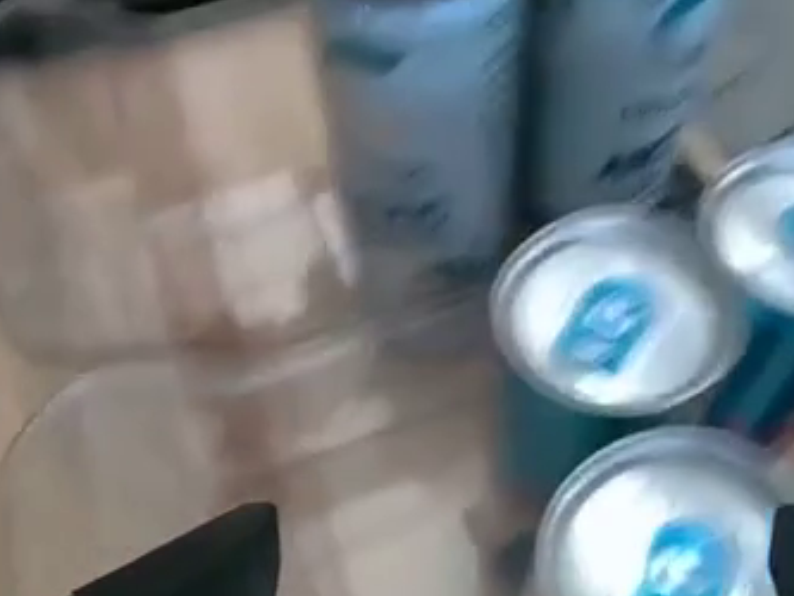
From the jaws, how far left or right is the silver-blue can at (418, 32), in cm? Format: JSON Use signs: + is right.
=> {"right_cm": -2.0}
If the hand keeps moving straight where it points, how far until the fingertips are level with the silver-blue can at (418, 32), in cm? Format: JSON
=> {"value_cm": 12.8}
